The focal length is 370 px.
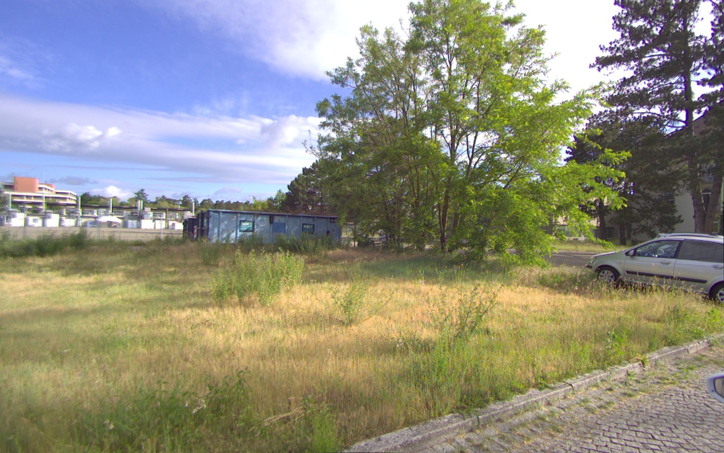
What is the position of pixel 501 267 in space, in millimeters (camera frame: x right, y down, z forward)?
(4085, 1097, 11110)

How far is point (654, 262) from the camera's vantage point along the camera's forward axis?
9.24 metres

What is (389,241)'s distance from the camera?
14826 millimetres

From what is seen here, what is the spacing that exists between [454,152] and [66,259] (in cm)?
1272

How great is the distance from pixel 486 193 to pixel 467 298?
379 centimetres

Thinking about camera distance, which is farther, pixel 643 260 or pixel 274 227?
pixel 274 227

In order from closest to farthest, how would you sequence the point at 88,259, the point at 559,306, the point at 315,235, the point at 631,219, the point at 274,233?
the point at 559,306 < the point at 88,259 < the point at 315,235 < the point at 274,233 < the point at 631,219

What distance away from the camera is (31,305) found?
613 cm

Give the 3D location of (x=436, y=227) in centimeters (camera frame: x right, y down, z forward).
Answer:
(273, -6, 1403)

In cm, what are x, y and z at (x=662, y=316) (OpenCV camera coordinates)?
(454, 127, 566)

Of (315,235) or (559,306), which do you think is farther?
(315,235)

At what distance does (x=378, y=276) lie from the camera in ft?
32.7

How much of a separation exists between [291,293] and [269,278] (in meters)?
0.53

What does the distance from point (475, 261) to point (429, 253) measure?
1.79 metres

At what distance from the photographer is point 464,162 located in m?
13.2

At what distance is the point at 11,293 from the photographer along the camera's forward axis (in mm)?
7279

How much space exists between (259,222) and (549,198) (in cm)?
1185

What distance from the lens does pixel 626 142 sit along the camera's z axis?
25.4 metres

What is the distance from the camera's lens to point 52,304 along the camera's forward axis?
6.43 metres

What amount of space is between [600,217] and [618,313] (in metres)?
56.1

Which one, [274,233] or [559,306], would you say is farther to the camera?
[274,233]

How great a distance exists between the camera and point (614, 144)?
22.8m

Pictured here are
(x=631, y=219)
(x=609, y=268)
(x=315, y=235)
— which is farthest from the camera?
(x=631, y=219)
